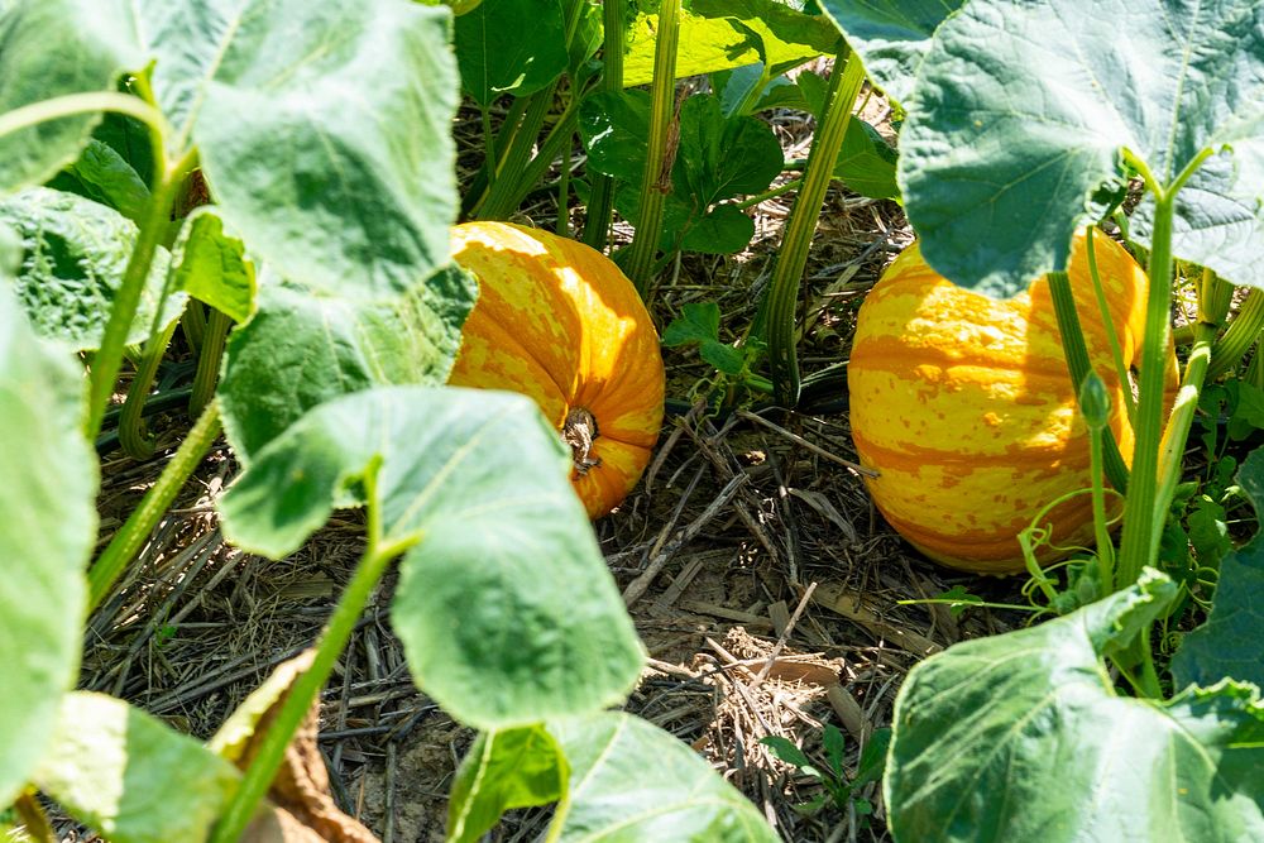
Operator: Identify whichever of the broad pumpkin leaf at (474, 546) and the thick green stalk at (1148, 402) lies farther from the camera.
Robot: the thick green stalk
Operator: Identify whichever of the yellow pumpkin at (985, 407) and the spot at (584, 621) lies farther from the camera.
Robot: the yellow pumpkin at (985, 407)
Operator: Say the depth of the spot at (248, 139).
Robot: 94.0 centimeters
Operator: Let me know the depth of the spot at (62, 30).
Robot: 97.0 centimeters
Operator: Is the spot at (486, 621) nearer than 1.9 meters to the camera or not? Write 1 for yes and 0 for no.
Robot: 1
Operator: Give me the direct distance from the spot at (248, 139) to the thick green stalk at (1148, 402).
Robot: 55.2 centimeters
